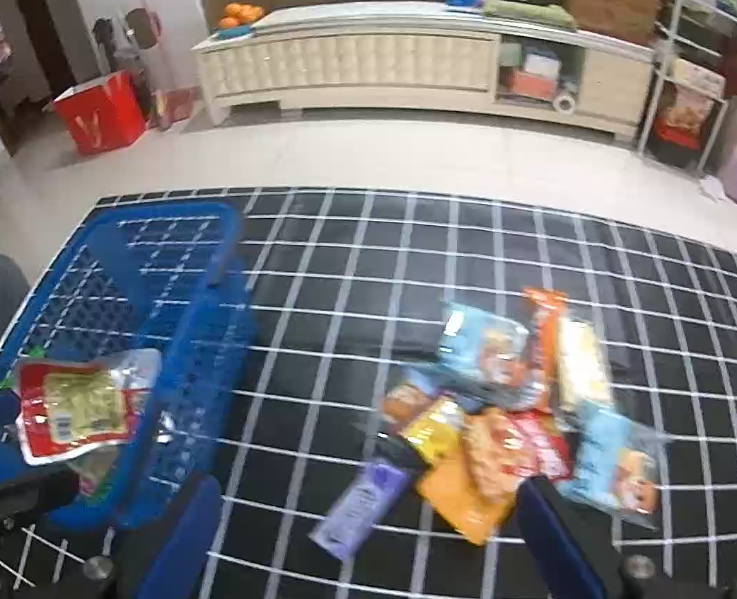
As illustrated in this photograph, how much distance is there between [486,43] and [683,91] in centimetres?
75.9

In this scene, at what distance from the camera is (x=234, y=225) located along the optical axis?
30.8cm

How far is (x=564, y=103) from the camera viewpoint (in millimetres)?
1413

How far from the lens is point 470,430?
0.971 feet

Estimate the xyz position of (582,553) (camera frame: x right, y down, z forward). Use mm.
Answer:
(44, 49, 68)

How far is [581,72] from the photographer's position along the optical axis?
1.299 m

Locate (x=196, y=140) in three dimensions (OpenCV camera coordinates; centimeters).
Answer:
(-70.9, -68.8, 163.9)

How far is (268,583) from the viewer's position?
10.06 inches

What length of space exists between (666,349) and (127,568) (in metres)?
0.458

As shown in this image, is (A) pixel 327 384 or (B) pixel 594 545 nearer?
(B) pixel 594 545

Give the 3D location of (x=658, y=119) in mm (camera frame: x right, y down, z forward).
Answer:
(1106, -743, 1297)

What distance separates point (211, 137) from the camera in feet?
5.371

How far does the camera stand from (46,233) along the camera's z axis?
1.395 meters

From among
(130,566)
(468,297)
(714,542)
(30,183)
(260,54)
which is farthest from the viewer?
(30,183)

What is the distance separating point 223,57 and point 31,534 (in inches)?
66.48

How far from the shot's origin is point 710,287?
409 mm

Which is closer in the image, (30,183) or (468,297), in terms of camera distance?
(468,297)

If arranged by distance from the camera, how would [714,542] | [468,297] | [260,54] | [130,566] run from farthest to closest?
[260,54] → [468,297] → [714,542] → [130,566]

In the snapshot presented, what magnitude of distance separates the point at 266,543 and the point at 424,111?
165.0cm

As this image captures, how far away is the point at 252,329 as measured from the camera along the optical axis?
15.70 inches

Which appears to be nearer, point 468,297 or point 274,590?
point 274,590

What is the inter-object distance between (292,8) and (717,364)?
1861mm

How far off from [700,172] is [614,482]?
1.755 m
